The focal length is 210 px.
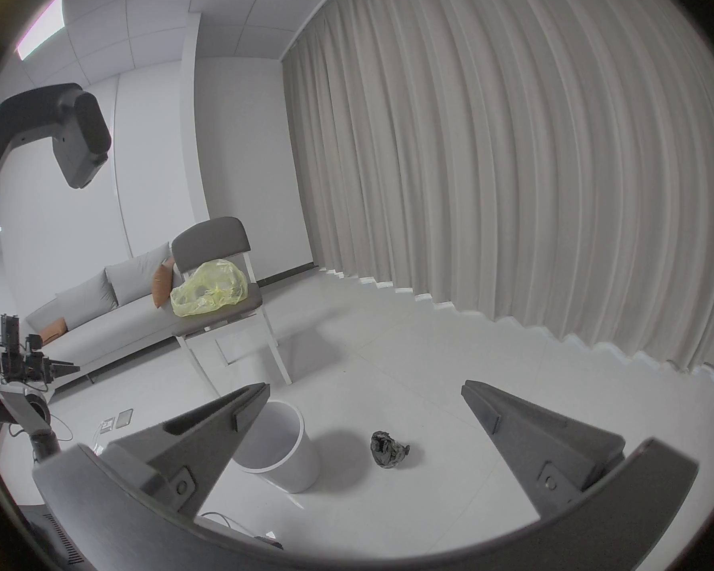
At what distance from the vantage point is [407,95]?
1.003 metres

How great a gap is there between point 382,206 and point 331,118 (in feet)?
3.307

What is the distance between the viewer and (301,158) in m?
2.144

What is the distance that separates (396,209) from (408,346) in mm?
950

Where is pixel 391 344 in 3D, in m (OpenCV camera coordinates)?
(0.179, 0.314, 1.065)

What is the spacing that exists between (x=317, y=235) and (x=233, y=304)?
5.942ft

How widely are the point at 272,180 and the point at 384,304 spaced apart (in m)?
1.956

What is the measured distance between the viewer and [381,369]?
3.005ft

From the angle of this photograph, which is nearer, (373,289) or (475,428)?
(475,428)

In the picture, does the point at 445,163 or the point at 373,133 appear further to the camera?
the point at 373,133

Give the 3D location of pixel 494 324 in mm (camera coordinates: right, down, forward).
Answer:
(773, 222, 1019)

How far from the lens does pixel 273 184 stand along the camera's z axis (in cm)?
220.5

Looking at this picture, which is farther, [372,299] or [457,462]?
[372,299]

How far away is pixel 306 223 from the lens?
2529 millimetres

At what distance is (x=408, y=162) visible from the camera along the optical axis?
117.0 centimetres

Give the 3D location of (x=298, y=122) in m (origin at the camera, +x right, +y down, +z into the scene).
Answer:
(-0.688, -1.869, 1.948)

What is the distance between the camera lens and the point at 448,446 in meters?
0.521

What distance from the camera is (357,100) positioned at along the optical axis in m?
1.278

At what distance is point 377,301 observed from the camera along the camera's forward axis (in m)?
1.568

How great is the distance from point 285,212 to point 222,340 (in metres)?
1.657

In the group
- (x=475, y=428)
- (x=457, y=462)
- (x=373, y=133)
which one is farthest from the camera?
(x=373, y=133)

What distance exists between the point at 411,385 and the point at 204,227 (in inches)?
47.62

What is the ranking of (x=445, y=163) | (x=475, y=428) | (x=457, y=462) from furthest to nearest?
(x=445, y=163)
(x=475, y=428)
(x=457, y=462)
